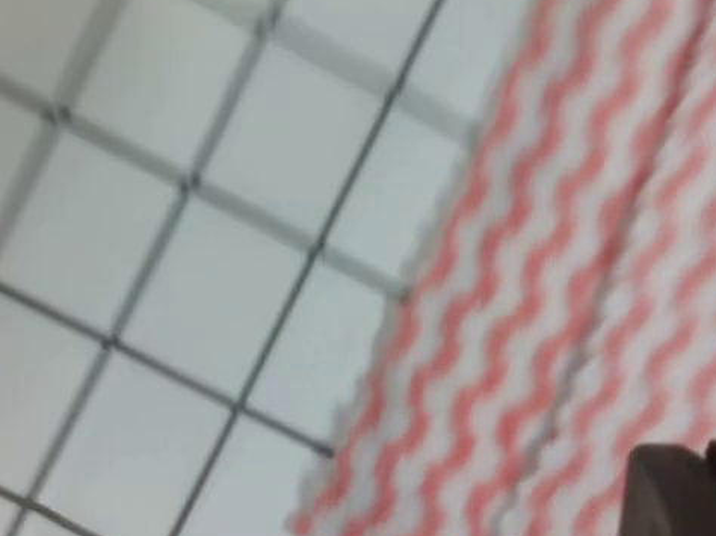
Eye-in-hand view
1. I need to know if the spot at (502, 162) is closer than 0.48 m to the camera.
yes
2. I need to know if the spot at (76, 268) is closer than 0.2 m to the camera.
no
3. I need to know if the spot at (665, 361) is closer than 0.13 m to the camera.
no
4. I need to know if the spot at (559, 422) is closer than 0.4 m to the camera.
yes
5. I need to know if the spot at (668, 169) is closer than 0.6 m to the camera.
yes
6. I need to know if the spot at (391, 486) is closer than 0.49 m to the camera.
yes
